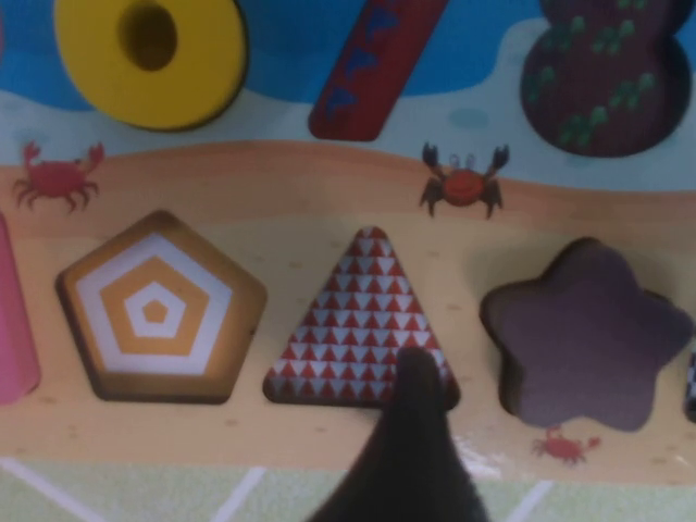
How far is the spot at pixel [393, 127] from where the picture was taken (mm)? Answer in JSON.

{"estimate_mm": 120}

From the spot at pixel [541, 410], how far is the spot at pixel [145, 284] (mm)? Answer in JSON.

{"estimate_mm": 79}

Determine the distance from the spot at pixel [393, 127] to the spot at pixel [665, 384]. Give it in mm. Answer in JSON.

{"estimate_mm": 74}

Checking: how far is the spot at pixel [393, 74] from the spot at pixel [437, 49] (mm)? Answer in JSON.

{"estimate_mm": 9}

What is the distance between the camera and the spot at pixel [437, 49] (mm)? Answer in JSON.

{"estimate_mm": 118}

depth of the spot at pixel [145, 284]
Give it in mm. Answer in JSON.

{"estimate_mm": 125}

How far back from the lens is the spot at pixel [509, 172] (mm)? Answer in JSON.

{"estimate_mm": 122}

